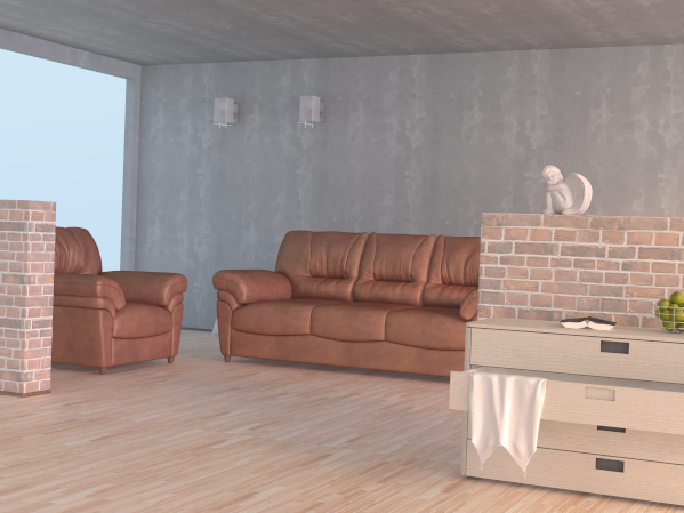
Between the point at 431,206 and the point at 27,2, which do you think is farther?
the point at 431,206

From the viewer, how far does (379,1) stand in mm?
6625

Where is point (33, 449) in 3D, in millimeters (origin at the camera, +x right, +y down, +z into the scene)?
(-1271, 799, 4288)

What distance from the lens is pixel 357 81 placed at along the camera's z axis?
872 centimetres

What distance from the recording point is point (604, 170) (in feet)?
25.4

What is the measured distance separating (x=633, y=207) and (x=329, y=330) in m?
2.60

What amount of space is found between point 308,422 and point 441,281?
97.2 inches

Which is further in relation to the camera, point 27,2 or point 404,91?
point 404,91

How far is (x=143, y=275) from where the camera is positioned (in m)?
7.17

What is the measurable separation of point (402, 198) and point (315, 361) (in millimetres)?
2124

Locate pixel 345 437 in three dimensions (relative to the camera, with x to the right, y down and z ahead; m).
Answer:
(0.02, 0.84, 4.71)

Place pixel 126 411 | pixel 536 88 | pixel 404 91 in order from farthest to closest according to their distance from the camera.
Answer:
pixel 404 91
pixel 536 88
pixel 126 411

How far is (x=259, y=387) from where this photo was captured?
6.13 metres

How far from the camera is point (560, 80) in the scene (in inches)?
311

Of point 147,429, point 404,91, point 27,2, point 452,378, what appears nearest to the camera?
point 452,378

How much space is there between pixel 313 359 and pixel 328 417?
5.72 ft

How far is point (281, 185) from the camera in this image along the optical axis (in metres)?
9.07

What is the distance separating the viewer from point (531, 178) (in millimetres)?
8007

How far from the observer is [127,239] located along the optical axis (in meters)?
9.75

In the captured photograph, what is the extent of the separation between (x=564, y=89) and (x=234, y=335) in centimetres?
320

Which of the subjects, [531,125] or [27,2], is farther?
[531,125]

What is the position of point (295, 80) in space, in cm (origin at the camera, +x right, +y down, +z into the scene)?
(-41, -156, 901)

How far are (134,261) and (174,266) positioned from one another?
460mm
